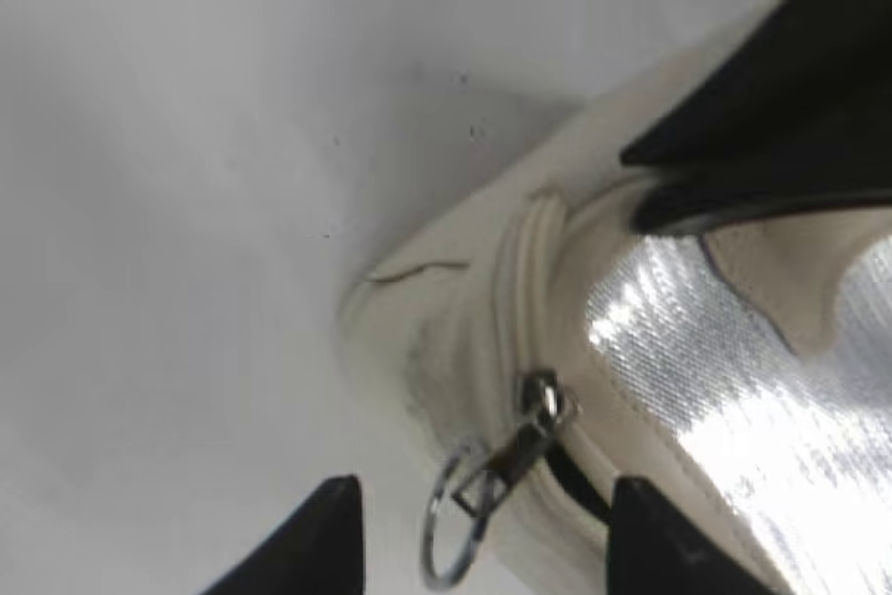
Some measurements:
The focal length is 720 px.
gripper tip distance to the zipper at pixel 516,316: 3.9cm
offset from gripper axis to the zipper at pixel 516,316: 0.5cm to the right; 3.2cm up
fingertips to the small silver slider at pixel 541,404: 2.5cm
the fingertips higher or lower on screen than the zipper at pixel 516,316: lower
